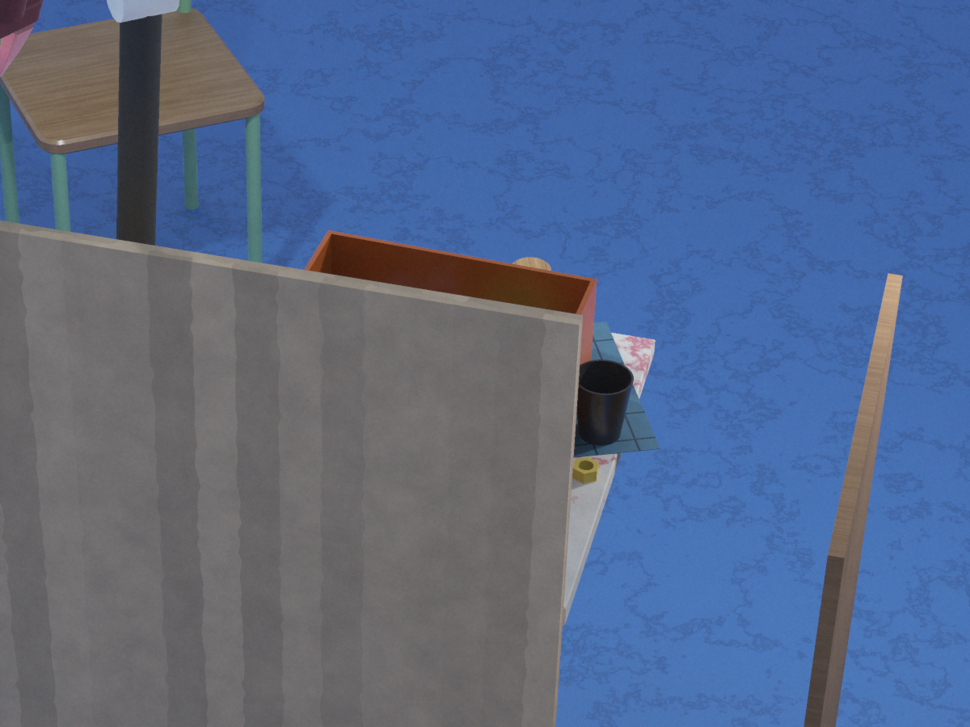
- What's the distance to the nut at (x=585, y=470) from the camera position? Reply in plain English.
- As far as I can tell, the nut at (x=585, y=470) is 3.53 meters from the camera.
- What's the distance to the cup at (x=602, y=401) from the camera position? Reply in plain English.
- As far as I can tell, the cup at (x=602, y=401) is 3.55 meters from the camera.
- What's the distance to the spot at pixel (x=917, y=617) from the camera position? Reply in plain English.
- As far as I can tell, the spot at pixel (x=917, y=617) is 4.61 meters from the camera.
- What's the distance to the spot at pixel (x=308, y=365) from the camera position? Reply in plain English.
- As far as I can tell, the spot at pixel (x=308, y=365) is 3.09 meters from the camera.
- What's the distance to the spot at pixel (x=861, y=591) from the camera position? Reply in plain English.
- As far as I can tell, the spot at pixel (x=861, y=591) is 4.67 meters from the camera.
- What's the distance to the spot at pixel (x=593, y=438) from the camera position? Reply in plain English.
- As far as I can tell, the spot at pixel (x=593, y=438) is 3.60 meters from the camera.
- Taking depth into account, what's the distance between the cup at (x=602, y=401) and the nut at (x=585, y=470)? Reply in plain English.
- The segment joining the cup at (x=602, y=401) and the nut at (x=585, y=470) has a length of 0.09 meters.
